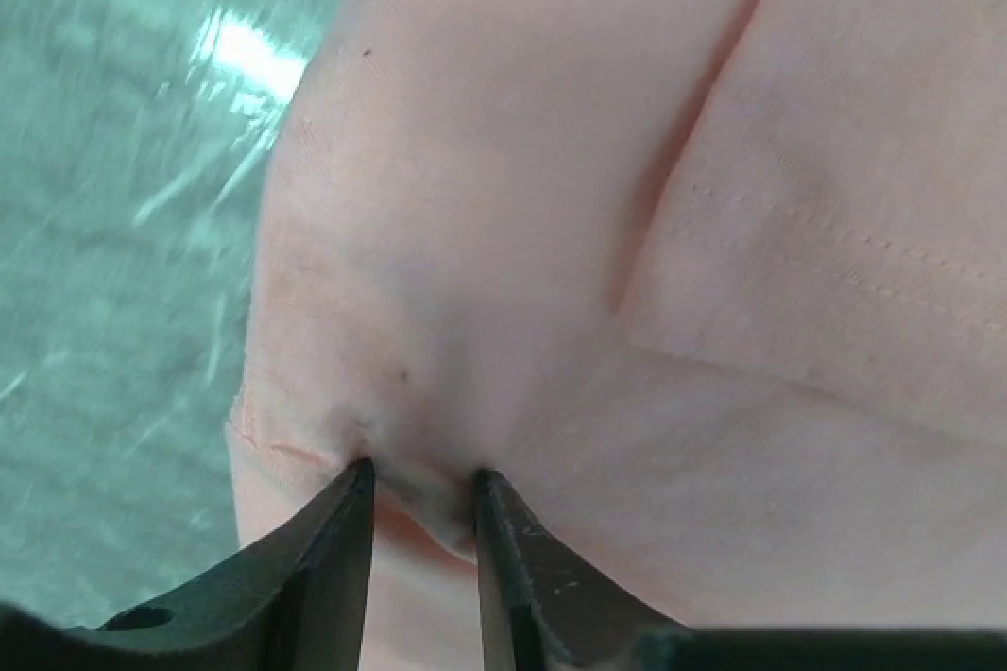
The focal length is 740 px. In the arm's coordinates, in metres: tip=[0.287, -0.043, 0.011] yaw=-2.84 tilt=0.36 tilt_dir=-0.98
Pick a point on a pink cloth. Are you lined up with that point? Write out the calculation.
Pink cloth: pixel (664, 229)
Where the gripper would land: (427, 466)
Error right in the picture ≈ 0.039 m
Error up in the picture ≈ 0.053 m
Picture right, in the arm's axes = (cos(yaw), sin(yaw)) = (cos(-2.84), sin(-2.84)) = (-0.955, -0.297)
Picture up, in the arm's axes = (-sin(yaw), cos(yaw)) = (0.297, -0.955)
Move = error right × picture right + error up × picture up = 0.039 × (-0.955, -0.297) + 0.053 × (0.297, -0.955) = (-0.022, -0.062) m
Goal = tip + move = (0.287, -0.043) + (-0.022, -0.062) = (0.265, -0.105) m
Length of the move = √((-0.022)² + (-0.062)²) = 0.066 m
Lined up (within 0.02 m)? 0.066 ≥ 0.02, so no
